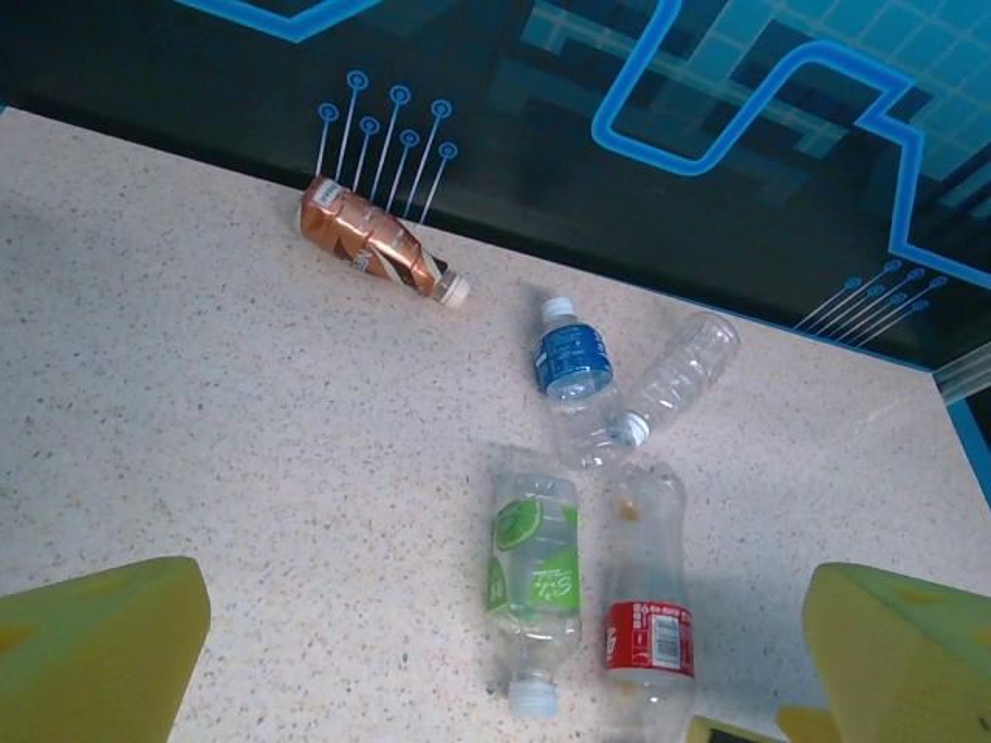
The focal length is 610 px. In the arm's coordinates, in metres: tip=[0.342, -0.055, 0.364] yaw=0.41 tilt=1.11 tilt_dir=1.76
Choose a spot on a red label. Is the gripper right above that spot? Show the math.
Red label: pixel (648, 633)
Going straight down, the gripper lands at: (280, 722)
Gap right in the picture ≈ 0.228 m
Gap up in the picture ≈ 0.058 m
Picture right, in the arm's axes = (cos(yaw), sin(yaw)) = (cos(0.41), sin(0.41)) = (0.917, 0.399)
Picture up, in the arm's axes = (-sin(yaw), cos(yaw)) = (-0.399, 0.917)
Move = gap right · picture right + gap up · picture up = 0.228 · (0.917, 0.399) + 0.058 · (-0.399, 0.917) = (0.186, 0.144) m
Goal = tip + move = (0.342, -0.055) + (0.186, 0.144) = (0.528, 0.089) m
Distance to move = √(0.186² + 0.144²) = 0.235 m
Lined up (within 0.02 m)? 0.235 ≥ 0.02, so no
